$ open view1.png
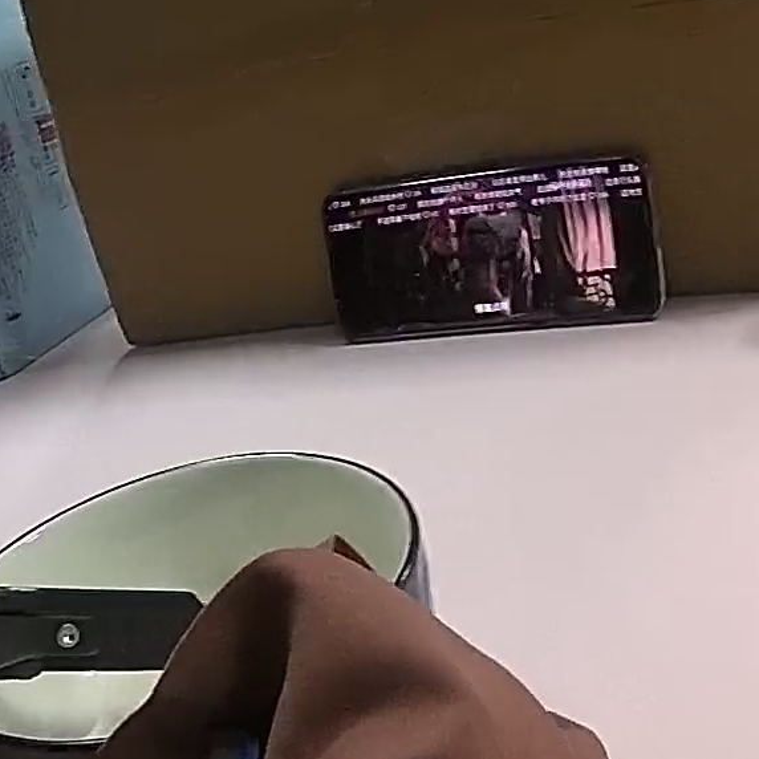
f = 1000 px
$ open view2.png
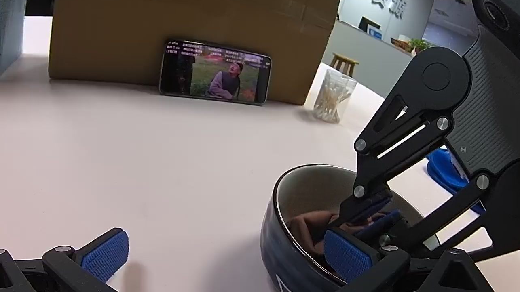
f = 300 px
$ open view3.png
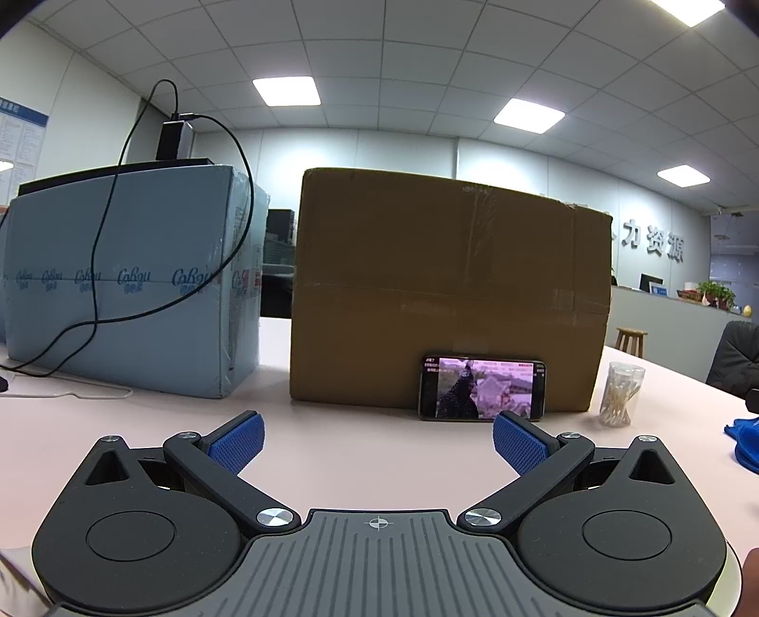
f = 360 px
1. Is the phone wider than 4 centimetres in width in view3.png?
Yes.
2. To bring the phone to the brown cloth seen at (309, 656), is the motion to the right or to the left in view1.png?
left
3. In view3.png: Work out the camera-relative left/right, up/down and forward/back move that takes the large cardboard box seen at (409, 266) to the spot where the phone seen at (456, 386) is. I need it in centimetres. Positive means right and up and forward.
5.7, -14.1, 0.4
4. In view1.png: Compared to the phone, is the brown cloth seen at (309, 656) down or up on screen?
down
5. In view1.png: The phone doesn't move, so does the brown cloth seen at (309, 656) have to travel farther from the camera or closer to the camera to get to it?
farther
